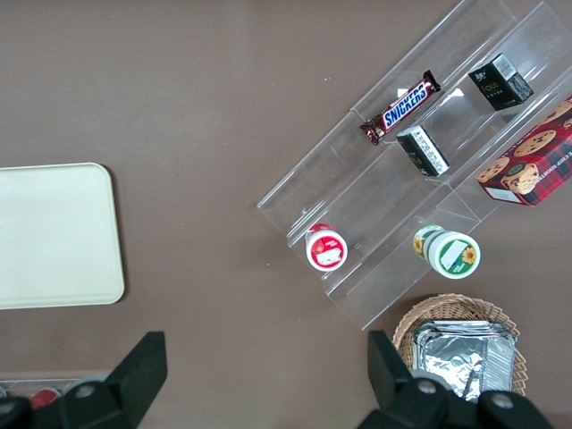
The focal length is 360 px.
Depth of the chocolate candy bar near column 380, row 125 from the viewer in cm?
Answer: 50.7 cm
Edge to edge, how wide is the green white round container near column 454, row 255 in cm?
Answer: 4.8 cm
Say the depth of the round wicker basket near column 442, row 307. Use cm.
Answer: 63.5 cm
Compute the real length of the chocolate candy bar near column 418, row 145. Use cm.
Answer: 7.1 cm
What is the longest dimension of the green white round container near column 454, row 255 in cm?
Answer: 7.9 cm
